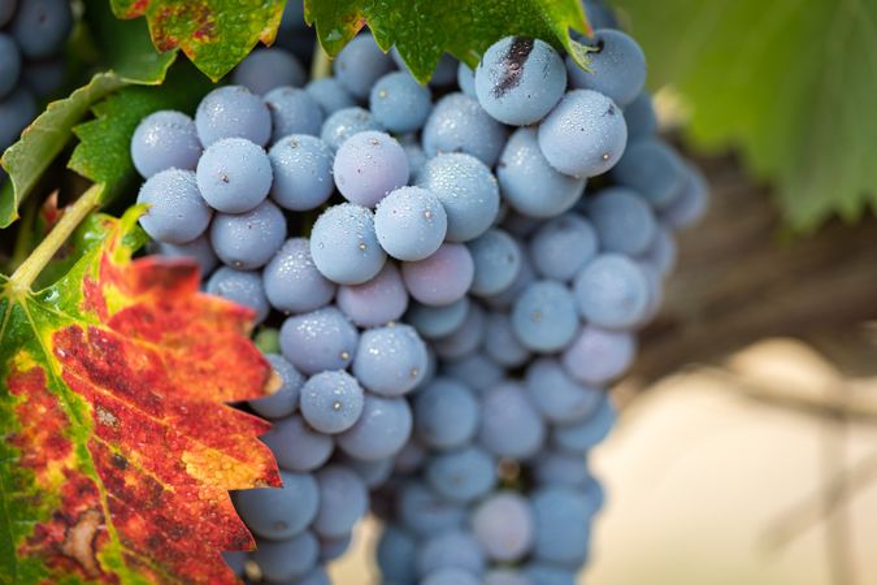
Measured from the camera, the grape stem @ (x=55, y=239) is twenty-seven centimetres away.
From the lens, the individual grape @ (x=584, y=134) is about twenty-six centimetres away.
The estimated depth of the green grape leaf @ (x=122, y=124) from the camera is twenty-eight centimetres.
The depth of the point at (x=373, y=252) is twenty-seven centimetres.
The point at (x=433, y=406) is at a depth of thirty centimetres.
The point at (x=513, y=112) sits twenty-seven centimetres from the camera.
